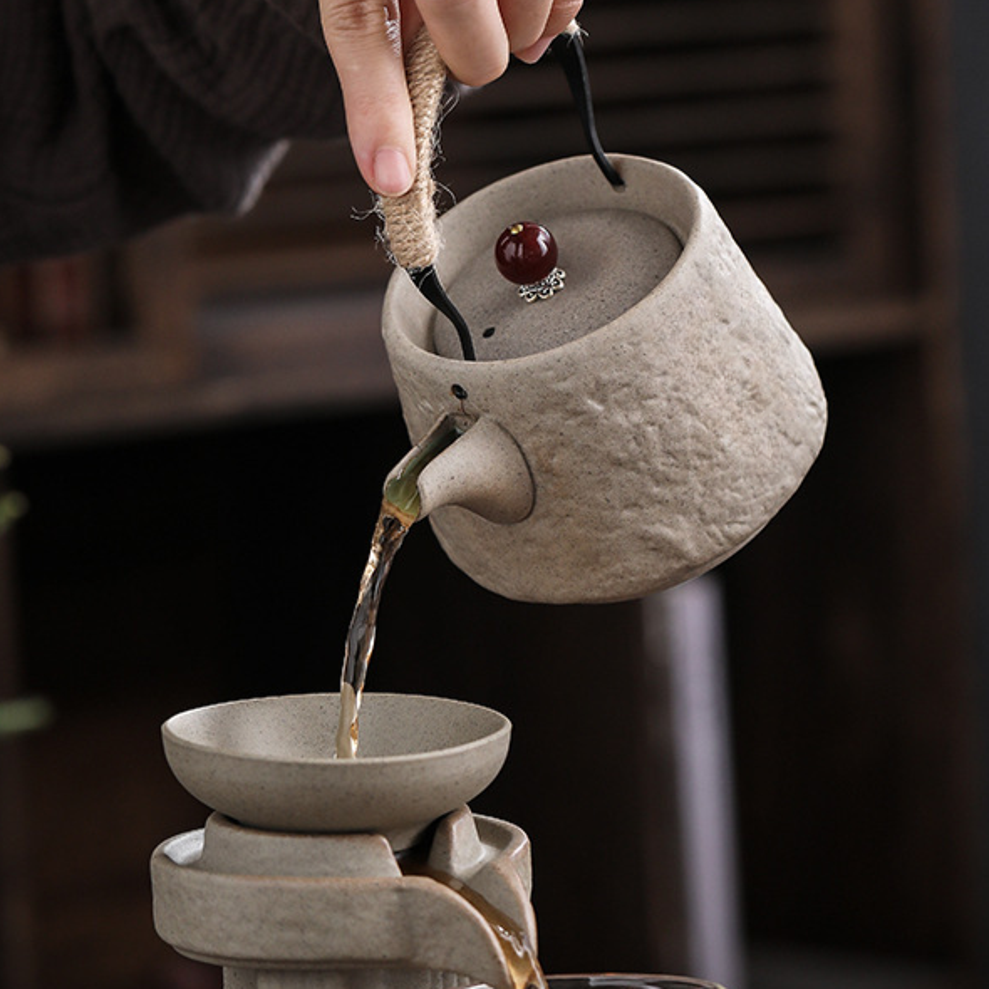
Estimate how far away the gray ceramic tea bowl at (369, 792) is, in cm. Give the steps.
Edge pixels: (164, 751), (509, 751)
Physical size ≈ 7.7 cm
Apparent size = 509 − 164 = 345 px
Focal length ≈ 4470 px
Depth = focal length × physical size / apparent size = 4470 × 7.7 / 345 = 99.8 cm
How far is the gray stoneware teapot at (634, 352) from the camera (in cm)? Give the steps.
Edge pixels: (587, 155), (587, 602)
Physical size ≈ 10.6 cm
Apparent size = 602 − 155 = 447 px
Depth = focal length × physical size / apparent size = 4470 × 10.6 / 447 = 106.0 cm
